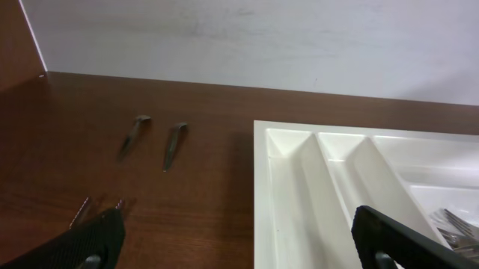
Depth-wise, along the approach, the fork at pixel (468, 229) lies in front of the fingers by 0.14 m.
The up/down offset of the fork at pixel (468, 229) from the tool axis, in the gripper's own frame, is 0.15 m down.
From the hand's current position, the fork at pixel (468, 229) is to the right.
